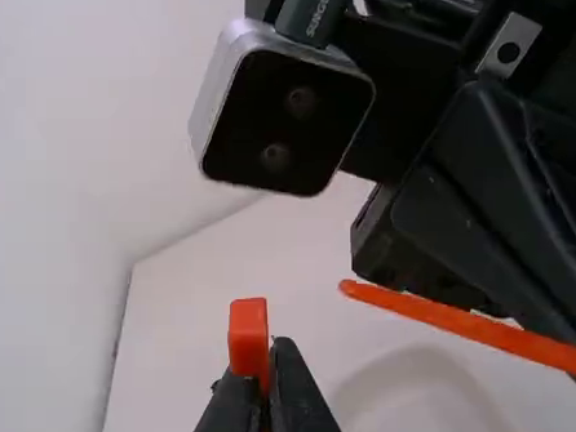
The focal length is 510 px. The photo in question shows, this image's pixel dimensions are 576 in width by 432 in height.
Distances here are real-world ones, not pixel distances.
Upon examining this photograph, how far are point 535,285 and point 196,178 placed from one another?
877 millimetres

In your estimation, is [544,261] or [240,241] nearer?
[544,261]

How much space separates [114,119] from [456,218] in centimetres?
83.5

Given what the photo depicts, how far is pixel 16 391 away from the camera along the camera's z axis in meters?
0.54

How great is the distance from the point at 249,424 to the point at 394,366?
1.484ft

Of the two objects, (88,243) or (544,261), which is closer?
(544,261)

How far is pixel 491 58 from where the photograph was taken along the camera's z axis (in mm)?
143

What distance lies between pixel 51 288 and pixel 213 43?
1.548ft

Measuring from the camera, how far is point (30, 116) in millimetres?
831

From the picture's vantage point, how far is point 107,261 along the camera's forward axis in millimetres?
904

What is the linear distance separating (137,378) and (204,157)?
63.5 cm

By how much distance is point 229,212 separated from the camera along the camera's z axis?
98.9 cm

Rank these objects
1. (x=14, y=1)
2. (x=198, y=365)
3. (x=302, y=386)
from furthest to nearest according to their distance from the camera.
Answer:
(x=14, y=1)
(x=198, y=365)
(x=302, y=386)

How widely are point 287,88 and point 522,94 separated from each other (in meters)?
0.07

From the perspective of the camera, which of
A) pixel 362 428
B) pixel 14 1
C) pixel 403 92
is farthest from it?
pixel 14 1

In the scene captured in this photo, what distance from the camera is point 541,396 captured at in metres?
0.43

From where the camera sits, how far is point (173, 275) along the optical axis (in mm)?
894

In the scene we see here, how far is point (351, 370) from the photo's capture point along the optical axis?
0.49 metres

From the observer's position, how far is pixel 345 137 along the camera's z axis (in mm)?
145

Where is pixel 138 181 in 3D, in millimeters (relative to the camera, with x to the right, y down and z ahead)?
(-279, -65, 926)

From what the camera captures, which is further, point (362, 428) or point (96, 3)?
point (96, 3)

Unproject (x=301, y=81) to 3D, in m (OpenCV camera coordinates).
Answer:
(0.003, -0.036, 0.132)

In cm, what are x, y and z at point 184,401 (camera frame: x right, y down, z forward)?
(-12.6, 22.4, 61.5)
